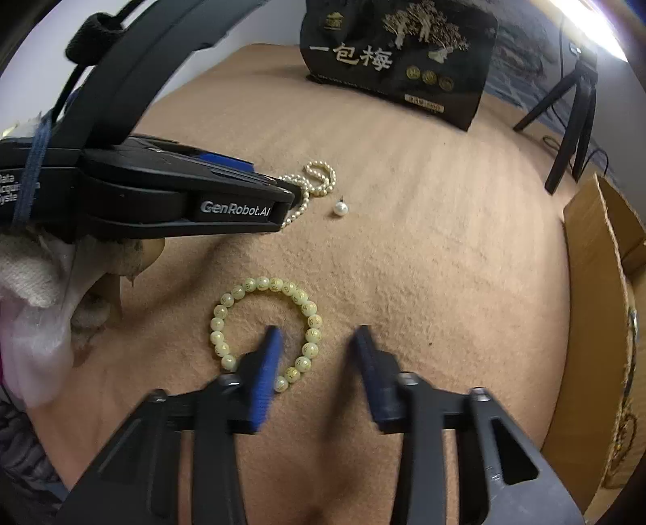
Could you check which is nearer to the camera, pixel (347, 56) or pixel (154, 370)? pixel (154, 370)
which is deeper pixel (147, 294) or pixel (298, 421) pixel (147, 294)
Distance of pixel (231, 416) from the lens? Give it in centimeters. 6.2
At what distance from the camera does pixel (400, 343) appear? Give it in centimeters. 11.7
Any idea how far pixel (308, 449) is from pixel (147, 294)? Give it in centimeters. 13.5
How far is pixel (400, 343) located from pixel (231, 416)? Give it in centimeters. 8.7
